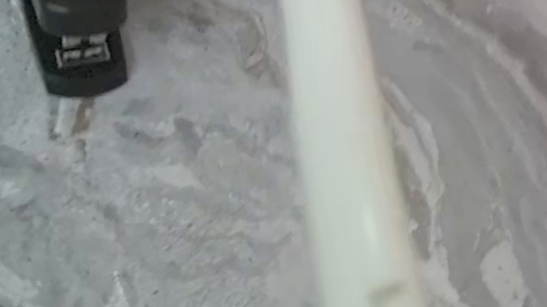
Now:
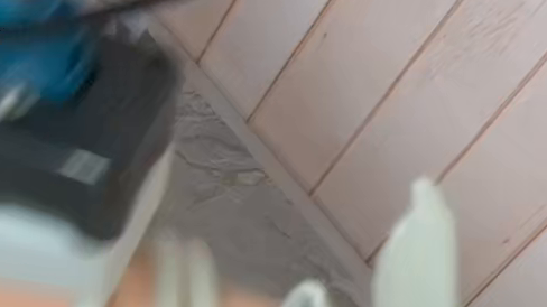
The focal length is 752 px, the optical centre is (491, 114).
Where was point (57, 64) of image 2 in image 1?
moved
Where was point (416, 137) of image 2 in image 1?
out of view
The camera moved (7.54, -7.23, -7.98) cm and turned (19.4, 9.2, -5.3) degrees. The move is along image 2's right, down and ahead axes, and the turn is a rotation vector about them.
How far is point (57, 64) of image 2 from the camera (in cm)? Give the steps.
Match in image 1: it moved, so can't triangulate
Depth by eye ≈ 13.9 cm
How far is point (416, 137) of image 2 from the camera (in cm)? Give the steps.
Match in image 1: out of view, so can't triangulate
Depth by eye ≈ 55.9 cm
